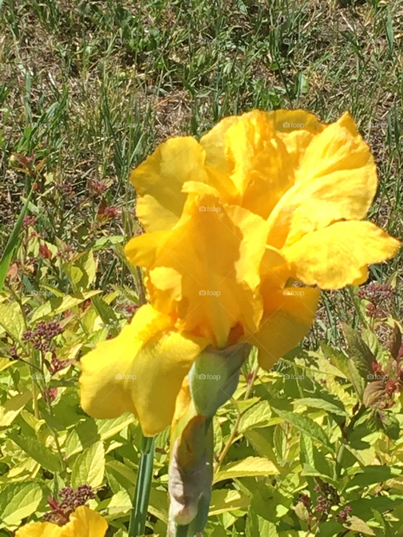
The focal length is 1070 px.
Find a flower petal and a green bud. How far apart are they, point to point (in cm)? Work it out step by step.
Flower petal: at (205, 267), depth ≈ 40.7 cm
Green bud: at (216, 377), depth ≈ 40.6 cm
Difference across the image ≈ 4.2 cm
Depth difference = 40.7 - 40.6 = 0.1 cm
Straight-line distance = sqrt(difference across the image^2 + depth difference^2) = sqrt(4.2^2 + 0.1^2) = 4.2 cm
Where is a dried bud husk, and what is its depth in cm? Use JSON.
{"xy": [189, 472], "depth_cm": 42.1}
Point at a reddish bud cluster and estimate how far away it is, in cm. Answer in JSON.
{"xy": [67, 504], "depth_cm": 49.4}
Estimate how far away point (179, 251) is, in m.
0.407
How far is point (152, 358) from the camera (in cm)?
40.7
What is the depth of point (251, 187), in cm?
43.1
